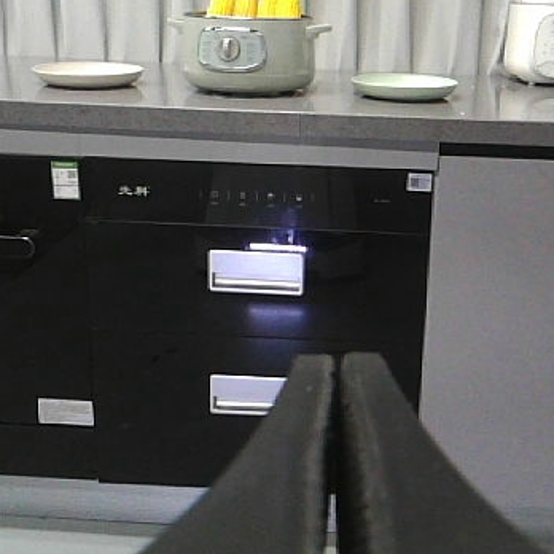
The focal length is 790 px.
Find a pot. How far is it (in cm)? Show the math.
Pixel: (242, 56)
Opposite edges: (181, 52), (314, 56)
Apparent size = sqrt((314 - 181)^2 + (56 - 52)^2) = 133 px
True size ≈ 23.6 cm
Distance = focal length * true size / apparent size = 790 * 23.6 / 133 = 140.2 cm
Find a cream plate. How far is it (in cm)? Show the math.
Pixel: (409, 81)
Opposite edges: (355, 87), (454, 87)
Apparent size = 454 - 355 = 99 px
True size ≈ 17.5 cm
Distance = focal length * true size / apparent size = 790 * 17.5 / 99 = 139.6 cm
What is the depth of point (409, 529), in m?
0.07
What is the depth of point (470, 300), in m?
1.34
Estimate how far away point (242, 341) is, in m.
1.39
